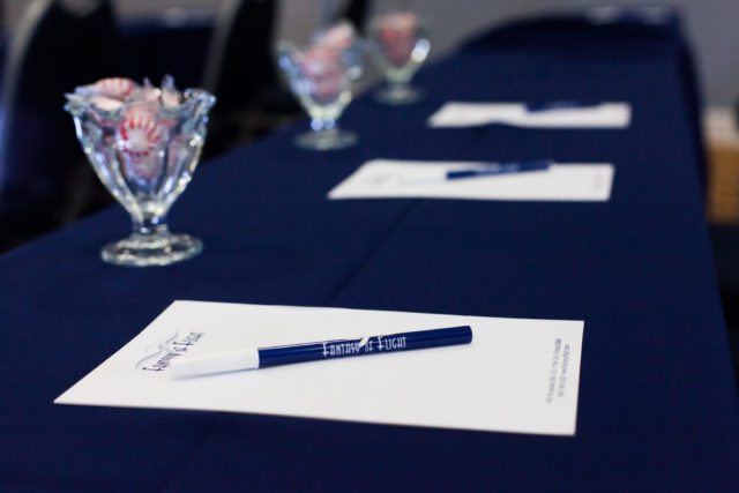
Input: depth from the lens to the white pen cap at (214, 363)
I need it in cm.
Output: Somewhere near 71.4cm.
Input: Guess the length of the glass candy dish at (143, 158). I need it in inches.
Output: around 4.2in
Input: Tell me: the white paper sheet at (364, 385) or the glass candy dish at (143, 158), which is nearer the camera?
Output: The white paper sheet is nearer.
